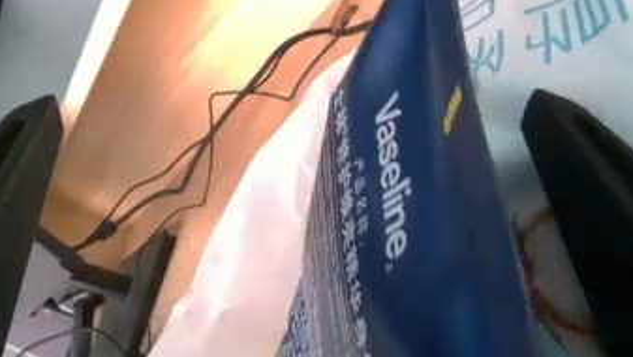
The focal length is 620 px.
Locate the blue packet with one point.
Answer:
[406,252]

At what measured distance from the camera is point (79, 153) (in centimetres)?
77.7

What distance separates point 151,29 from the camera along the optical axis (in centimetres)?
55.8

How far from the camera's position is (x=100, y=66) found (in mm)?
593

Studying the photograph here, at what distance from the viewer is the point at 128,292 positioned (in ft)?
2.161

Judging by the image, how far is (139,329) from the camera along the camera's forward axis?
0.590m

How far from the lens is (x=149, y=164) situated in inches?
31.95

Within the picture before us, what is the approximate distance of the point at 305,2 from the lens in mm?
553
